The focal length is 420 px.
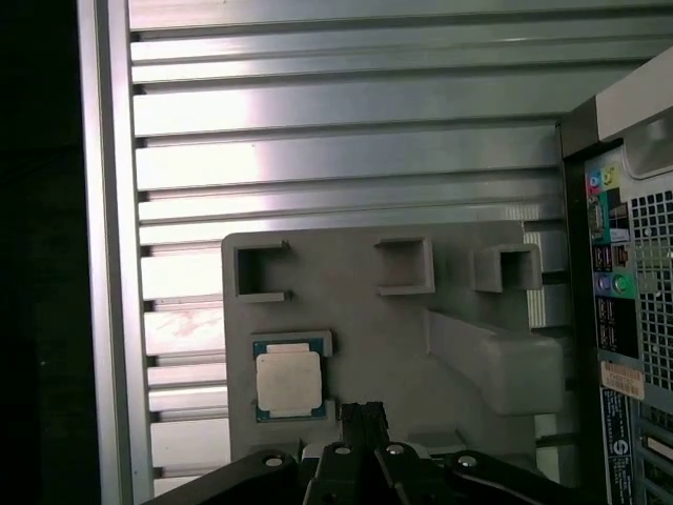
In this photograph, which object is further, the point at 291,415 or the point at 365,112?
the point at 365,112

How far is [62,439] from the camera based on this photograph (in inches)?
43.64

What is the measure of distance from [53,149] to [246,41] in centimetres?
107.9

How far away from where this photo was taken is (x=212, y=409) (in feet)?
0.975

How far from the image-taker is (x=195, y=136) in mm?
303

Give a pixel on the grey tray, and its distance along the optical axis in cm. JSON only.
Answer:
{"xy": [463, 254], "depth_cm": 29.9}

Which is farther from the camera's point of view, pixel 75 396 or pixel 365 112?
pixel 75 396

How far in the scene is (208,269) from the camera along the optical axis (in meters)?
0.300

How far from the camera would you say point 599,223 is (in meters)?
0.276

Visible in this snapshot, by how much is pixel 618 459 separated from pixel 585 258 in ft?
0.461

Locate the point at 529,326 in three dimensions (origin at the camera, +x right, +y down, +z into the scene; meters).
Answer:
(0.141, 0.050, 0.300)

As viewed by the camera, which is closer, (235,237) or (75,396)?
(235,237)

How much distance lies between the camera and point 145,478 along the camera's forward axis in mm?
295

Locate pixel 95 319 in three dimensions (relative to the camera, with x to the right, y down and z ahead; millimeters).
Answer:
(-172, 44, 296)

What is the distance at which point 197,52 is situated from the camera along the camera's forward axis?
0.305m

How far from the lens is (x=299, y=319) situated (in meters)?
0.295

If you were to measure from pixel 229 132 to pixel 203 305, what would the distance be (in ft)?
0.418

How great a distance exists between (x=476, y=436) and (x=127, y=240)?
11.29 inches

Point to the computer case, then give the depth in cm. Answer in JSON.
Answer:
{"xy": [631, 264], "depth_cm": 25.2}
